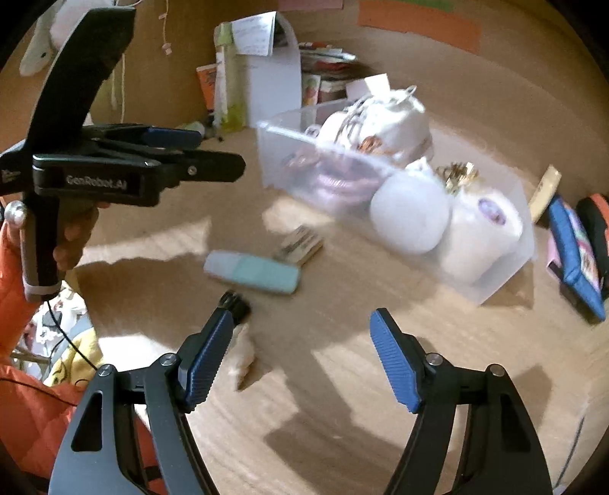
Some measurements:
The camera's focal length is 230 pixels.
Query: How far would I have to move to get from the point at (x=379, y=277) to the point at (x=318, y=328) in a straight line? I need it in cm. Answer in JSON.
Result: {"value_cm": 6.5}
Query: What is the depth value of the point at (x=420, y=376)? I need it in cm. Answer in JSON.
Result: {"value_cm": 6.3}
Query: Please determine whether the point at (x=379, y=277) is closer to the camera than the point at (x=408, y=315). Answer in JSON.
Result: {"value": false}
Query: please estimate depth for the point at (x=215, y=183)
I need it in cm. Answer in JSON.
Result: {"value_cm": 26.3}
